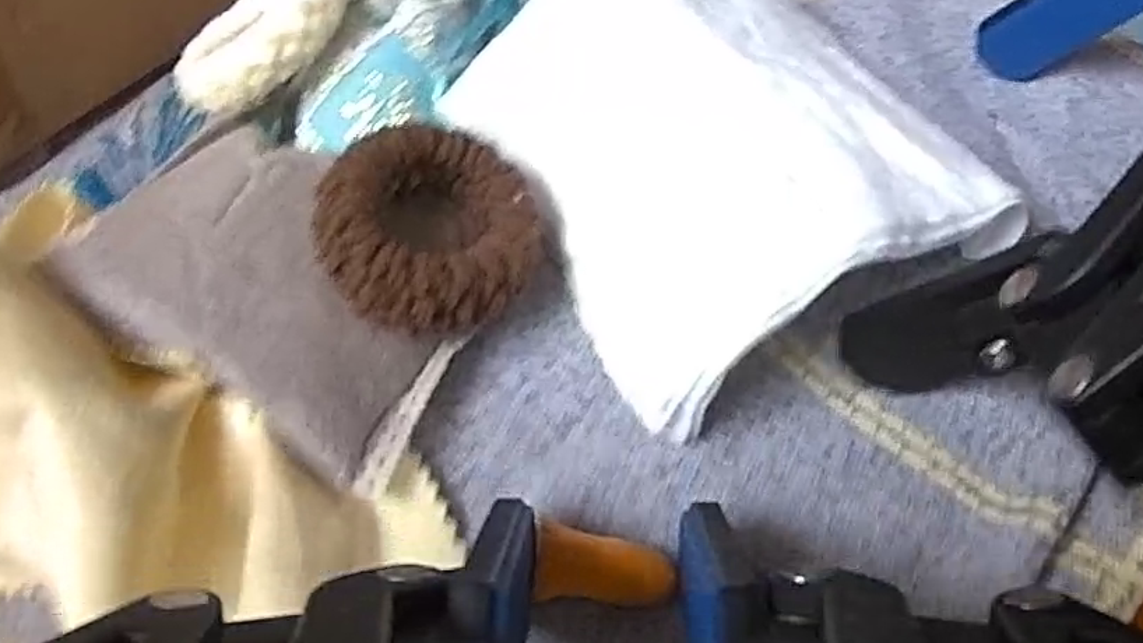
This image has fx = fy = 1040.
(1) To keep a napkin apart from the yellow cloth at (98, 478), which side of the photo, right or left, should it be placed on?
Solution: right
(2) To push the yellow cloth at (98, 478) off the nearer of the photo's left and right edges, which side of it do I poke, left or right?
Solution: right
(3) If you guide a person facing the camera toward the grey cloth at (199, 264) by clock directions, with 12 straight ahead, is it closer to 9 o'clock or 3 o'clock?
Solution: 3 o'clock
